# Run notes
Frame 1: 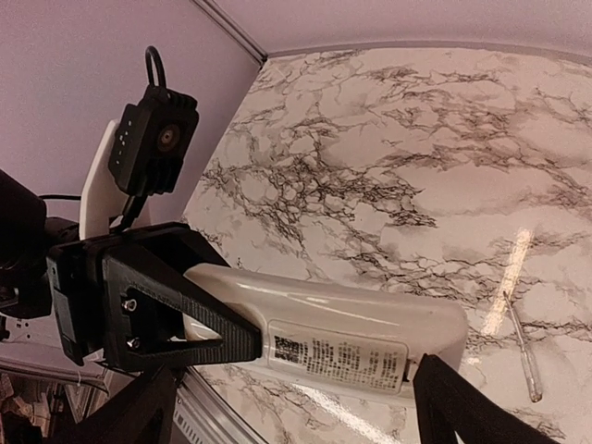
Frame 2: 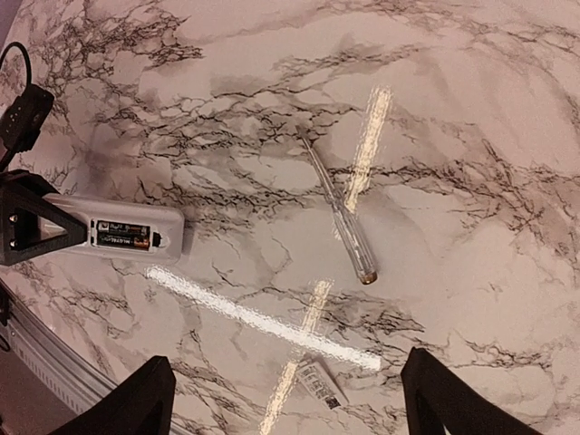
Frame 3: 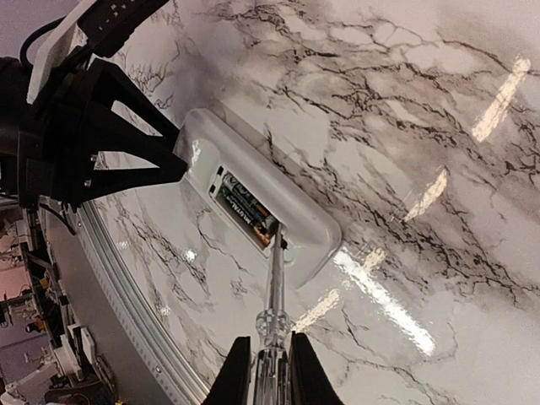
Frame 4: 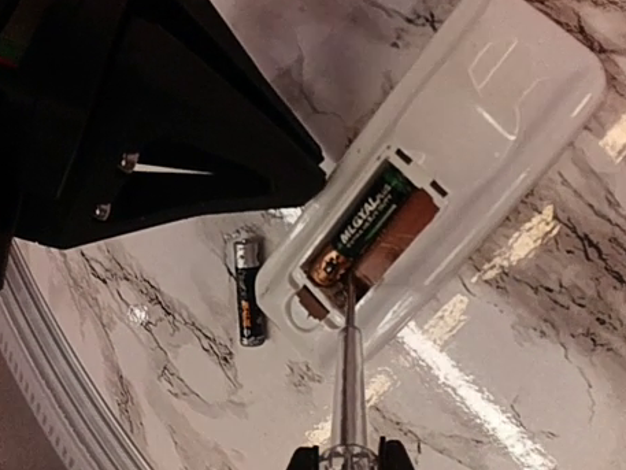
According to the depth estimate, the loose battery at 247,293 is 18.1 centimeters from the camera.
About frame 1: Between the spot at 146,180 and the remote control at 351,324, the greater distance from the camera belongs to the spot at 146,180.
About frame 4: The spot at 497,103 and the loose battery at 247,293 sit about 11.5 centimeters from each other.
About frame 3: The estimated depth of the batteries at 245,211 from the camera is 16.3 centimeters.
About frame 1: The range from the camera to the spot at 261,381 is 44.3 centimeters.
